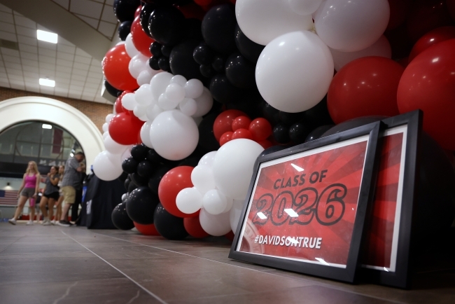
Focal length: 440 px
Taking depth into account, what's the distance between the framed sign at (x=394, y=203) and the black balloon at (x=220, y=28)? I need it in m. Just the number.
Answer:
1.22
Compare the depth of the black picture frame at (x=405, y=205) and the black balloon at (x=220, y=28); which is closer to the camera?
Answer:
black picture frame
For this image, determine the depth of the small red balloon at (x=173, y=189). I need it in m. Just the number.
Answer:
2.20
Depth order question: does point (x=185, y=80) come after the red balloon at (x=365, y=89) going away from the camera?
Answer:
yes
